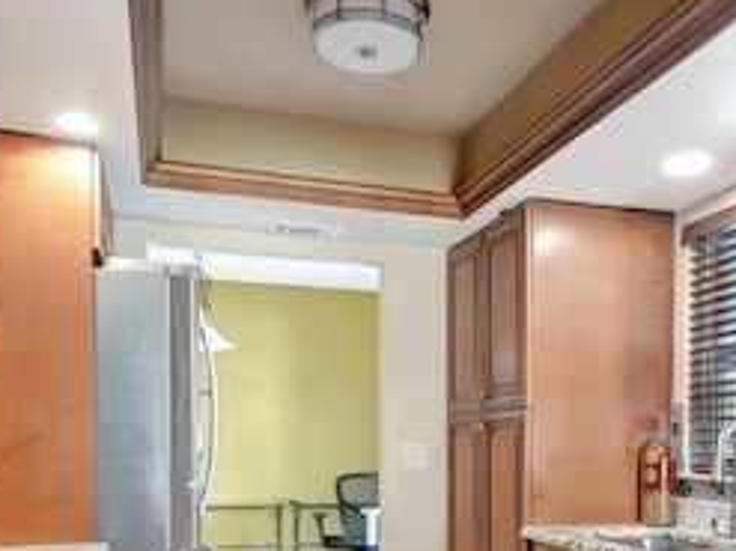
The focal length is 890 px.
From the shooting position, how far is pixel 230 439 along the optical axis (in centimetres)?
677

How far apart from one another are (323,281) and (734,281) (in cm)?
417

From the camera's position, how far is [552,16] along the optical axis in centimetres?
264

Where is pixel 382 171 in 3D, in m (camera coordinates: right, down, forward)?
(0.08, -0.38, 3.56)

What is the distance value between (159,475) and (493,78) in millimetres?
1687

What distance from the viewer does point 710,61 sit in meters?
2.11

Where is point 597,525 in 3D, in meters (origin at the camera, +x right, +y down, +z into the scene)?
(0.86, 0.93, 3.17)

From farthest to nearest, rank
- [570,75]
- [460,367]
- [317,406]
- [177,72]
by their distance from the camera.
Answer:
[317,406]
[460,367]
[177,72]
[570,75]

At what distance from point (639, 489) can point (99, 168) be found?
86.2 inches

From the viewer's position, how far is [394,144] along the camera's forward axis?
3.60 metres

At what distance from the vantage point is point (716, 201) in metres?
3.11

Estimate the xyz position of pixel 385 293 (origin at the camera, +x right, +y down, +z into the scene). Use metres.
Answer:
(0.10, 0.10, 4.11)

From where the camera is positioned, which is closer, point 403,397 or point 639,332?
point 639,332

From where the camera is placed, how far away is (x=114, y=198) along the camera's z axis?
11.6 feet

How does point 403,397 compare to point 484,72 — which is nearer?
point 484,72

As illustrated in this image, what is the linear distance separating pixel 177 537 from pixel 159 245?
1.44 m

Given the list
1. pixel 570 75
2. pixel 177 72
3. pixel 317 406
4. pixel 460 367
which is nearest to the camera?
pixel 570 75

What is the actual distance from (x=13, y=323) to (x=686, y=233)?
7.55 ft

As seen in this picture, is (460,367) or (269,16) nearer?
(269,16)

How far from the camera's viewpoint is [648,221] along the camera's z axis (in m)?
3.40

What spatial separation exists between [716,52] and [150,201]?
2.20 m

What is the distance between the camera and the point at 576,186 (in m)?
3.13

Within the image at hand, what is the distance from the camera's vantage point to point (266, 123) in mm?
3461
